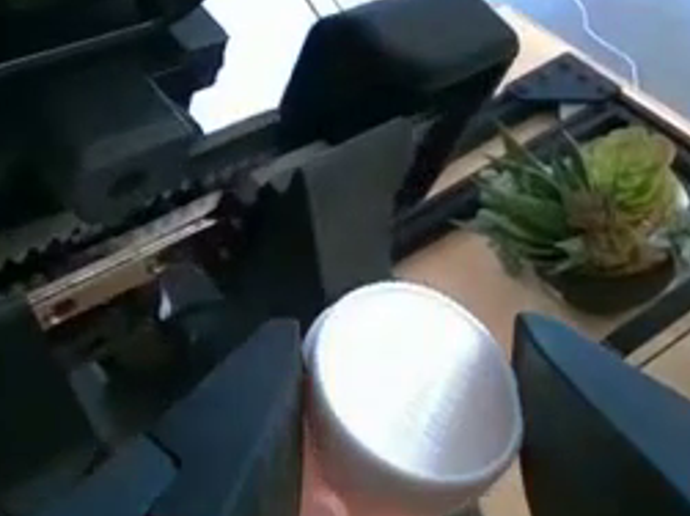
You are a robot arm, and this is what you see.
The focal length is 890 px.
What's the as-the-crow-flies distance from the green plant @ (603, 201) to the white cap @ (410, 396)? 40.7 cm
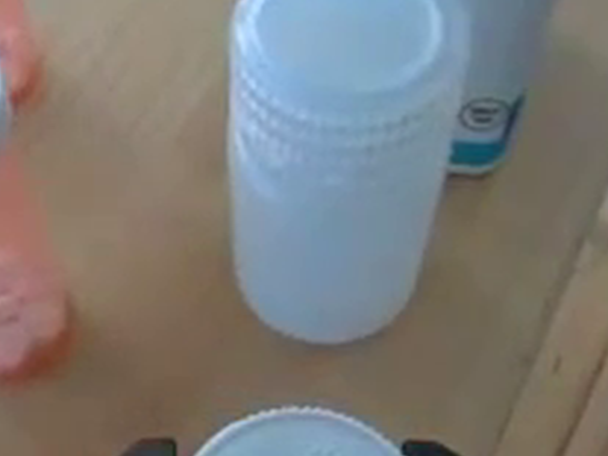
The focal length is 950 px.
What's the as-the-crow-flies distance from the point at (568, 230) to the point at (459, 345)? 3.3 cm
